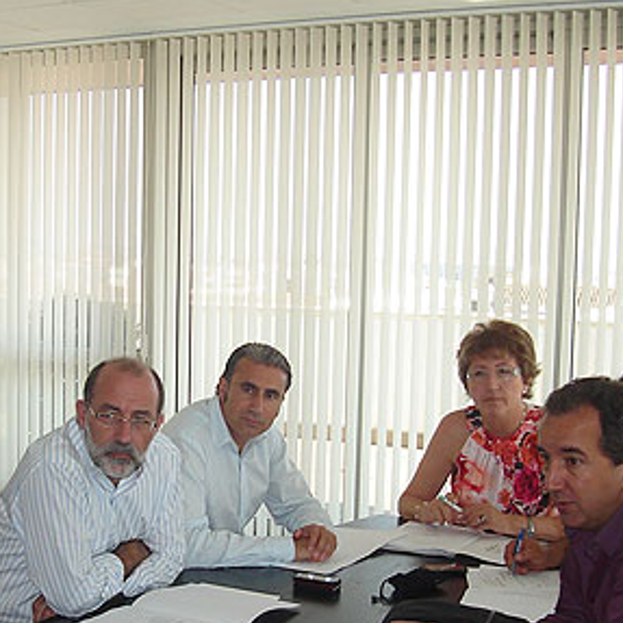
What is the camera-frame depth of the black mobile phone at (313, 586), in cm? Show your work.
Edges: (292, 583), (341, 587)
Physical size parallel to the image plane ≈ 13.7 cm
Apparent size = sqrt((341 - 292)^2 + (587 - 583)^2) = 49 px
Focal length ≈ 1220 px
Distance from the camera = focal length * physical size / apparent size = 1220 * 13.7 / 49 = 341.1 cm
